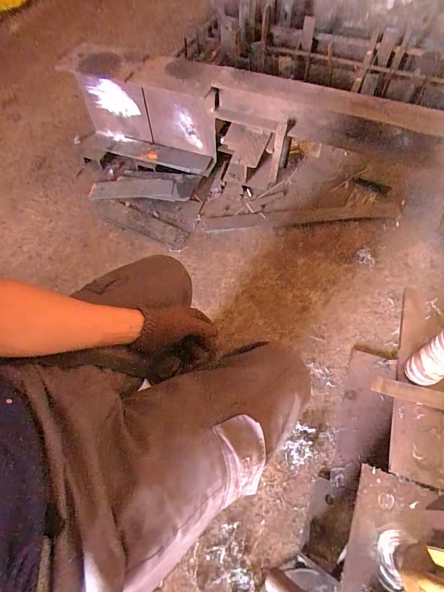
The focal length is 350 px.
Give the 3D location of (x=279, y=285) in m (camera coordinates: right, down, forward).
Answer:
(0.222, -0.041, 1.327)

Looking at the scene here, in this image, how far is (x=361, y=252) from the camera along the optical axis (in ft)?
4.58

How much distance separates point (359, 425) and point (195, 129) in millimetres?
1329

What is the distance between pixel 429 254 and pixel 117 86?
1510 millimetres

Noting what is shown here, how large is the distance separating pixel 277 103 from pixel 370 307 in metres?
0.86

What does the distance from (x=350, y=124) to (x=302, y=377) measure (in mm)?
1216

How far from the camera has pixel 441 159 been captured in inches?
52.91

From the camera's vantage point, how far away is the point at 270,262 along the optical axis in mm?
1396

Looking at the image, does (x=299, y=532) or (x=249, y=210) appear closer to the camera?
(x=299, y=532)

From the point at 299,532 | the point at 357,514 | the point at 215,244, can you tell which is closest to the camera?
the point at 357,514

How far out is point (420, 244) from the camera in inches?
58.63

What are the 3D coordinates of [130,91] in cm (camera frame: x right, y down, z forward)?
(-38.6, -86.6, 147.3)

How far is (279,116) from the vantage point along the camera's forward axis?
1.39 metres

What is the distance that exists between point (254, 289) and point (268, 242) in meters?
0.25

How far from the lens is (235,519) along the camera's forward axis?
3.005 ft

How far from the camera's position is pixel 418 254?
4.745 ft

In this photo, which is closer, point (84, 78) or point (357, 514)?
point (357, 514)

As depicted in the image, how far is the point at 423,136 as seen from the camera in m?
1.28

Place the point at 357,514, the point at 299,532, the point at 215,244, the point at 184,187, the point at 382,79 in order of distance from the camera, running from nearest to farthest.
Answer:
the point at 357,514 < the point at 299,532 < the point at 215,244 < the point at 184,187 < the point at 382,79

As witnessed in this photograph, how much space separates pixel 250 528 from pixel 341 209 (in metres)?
1.31

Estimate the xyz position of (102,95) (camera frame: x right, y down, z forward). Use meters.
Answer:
(-0.537, -0.905, 1.567)

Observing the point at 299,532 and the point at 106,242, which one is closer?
the point at 299,532

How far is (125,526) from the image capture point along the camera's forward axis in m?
0.38
